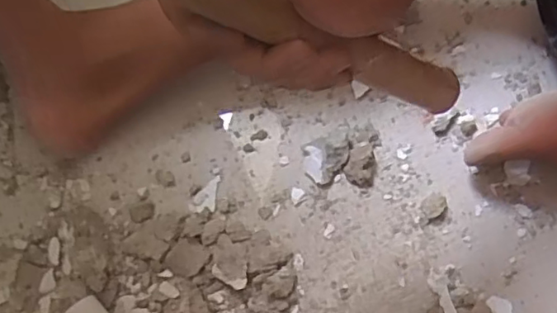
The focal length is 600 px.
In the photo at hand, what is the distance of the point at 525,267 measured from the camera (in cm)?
49.1

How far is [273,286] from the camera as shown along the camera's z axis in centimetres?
48.8

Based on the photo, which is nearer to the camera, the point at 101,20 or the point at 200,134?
the point at 101,20

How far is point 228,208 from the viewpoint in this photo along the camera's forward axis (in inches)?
20.95

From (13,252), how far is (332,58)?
1.244 ft

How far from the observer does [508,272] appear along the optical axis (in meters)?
0.49

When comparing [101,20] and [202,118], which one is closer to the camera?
[101,20]

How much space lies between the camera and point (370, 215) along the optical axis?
20.43 inches

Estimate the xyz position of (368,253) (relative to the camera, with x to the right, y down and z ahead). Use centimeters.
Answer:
(7.8, 8.3, 50.8)

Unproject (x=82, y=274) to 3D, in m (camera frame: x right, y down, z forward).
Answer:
(-0.165, 0.100, 0.516)

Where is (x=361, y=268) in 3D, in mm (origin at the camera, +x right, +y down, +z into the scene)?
(71, 96, 505)

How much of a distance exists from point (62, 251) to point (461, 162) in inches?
14.12

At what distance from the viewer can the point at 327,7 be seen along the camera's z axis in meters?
0.25

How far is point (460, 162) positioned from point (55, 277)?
14.46 inches

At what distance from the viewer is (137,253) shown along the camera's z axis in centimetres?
52.1

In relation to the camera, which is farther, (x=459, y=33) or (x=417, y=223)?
(x=459, y=33)

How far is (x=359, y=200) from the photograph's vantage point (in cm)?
52.5

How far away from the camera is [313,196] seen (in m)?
0.53

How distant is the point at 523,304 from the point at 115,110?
394mm

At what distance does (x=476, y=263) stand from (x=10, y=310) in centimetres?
40.0

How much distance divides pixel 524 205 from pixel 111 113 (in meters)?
0.38
